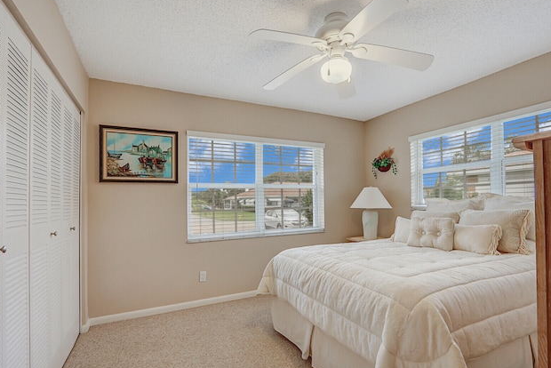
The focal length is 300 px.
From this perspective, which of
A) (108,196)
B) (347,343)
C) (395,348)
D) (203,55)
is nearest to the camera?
(395,348)

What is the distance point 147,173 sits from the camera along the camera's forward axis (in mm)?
3151

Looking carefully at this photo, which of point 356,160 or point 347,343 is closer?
point 347,343

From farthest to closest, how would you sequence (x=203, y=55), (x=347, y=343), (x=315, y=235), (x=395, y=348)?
1. (x=315, y=235)
2. (x=203, y=55)
3. (x=347, y=343)
4. (x=395, y=348)

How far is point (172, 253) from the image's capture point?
3250mm

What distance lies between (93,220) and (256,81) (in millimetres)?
2142

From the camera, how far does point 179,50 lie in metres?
2.42

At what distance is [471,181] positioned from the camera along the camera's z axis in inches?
127

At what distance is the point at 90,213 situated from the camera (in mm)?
2897

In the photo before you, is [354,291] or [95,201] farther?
[95,201]

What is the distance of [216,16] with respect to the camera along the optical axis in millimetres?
1981

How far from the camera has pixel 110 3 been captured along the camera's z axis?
184 centimetres

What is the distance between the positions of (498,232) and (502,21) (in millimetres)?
1551

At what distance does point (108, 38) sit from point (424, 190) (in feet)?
12.1

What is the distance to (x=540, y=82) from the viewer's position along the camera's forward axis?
262 cm

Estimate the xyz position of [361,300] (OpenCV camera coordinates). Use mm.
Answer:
(483, 654, 1672)

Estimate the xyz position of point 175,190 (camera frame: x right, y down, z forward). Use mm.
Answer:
(-1121, 75, 3308)

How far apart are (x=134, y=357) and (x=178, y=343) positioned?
0.34 metres

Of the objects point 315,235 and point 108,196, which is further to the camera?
point 315,235

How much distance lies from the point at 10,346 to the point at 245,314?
2.07m

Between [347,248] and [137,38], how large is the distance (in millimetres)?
2411

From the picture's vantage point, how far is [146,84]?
3101 millimetres

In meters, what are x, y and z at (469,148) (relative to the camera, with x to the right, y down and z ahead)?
(2.13, -0.38, 3.26)
